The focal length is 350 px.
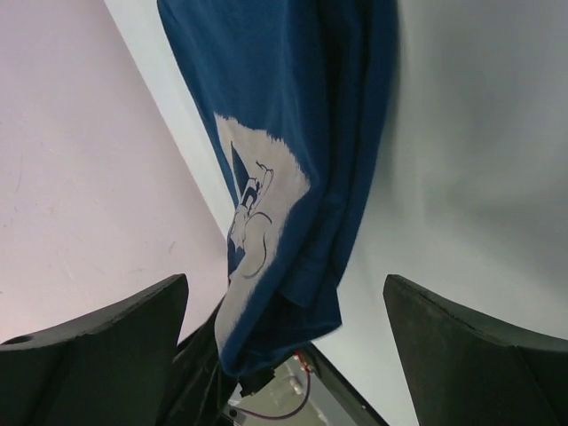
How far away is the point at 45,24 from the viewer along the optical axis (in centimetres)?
61.8

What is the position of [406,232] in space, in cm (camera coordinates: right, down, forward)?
(7.5, 0.5, 20.5)

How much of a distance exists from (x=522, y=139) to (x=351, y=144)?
0.064 meters

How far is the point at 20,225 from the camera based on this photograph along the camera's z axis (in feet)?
2.295

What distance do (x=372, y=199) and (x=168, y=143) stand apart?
687 millimetres

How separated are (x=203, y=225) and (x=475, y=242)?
80.5cm

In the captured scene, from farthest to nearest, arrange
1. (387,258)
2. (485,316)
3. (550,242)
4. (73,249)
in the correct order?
(73,249) → (387,258) → (550,242) → (485,316)

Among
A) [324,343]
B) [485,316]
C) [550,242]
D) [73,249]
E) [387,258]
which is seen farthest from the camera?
[73,249]

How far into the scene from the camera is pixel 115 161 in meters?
0.751

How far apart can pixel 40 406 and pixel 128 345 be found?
31 mm

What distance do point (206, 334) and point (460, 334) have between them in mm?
171

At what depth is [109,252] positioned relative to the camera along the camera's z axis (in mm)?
806

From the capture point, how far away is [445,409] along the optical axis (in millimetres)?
96

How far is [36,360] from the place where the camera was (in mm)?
63

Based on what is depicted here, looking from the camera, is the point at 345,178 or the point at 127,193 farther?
the point at 127,193

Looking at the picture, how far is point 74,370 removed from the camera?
0.239ft

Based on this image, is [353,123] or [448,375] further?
[353,123]

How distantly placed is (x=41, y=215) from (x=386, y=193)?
0.761 m

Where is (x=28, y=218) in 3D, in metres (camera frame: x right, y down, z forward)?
(-0.522, -0.014, 0.702)

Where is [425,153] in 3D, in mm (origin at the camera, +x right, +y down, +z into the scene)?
(67, -34, 159)

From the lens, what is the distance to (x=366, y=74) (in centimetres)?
14.0

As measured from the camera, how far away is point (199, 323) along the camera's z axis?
3.274ft

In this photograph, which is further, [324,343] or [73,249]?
[73,249]
